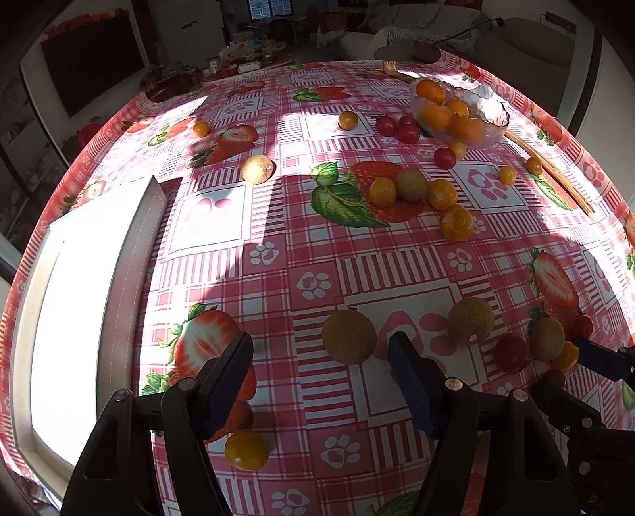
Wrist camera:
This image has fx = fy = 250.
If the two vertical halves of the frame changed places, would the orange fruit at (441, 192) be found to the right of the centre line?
no
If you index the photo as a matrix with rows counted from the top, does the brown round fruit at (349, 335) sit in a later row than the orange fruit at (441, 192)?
yes
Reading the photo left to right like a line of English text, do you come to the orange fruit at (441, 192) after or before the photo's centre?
after
